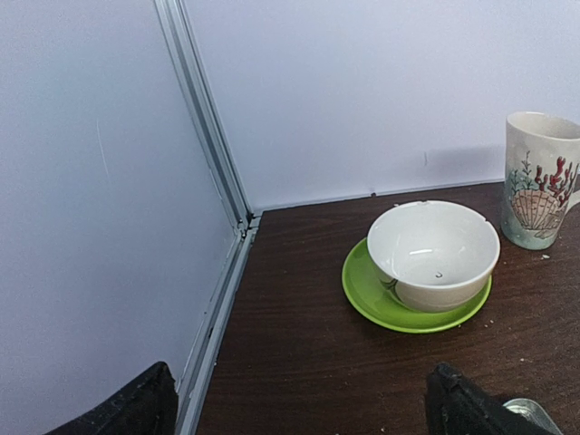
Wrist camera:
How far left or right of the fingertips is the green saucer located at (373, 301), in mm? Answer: right by 69 millimetres
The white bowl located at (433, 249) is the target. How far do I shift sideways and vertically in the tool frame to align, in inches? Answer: right by 5.4 inches; down by 2.2 inches
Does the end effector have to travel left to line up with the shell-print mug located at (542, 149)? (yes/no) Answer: no
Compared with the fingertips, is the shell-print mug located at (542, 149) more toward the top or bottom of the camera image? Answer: top
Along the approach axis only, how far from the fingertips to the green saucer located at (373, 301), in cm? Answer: 16.0 centimetres
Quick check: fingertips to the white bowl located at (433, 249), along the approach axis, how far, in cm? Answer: 19.4 centimetres
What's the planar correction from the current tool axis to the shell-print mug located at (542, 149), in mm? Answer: right by 226 millimetres; up by 63 millimetres
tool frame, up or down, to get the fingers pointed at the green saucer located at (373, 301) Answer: down
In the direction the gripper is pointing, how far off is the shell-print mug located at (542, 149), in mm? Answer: 165 millimetres
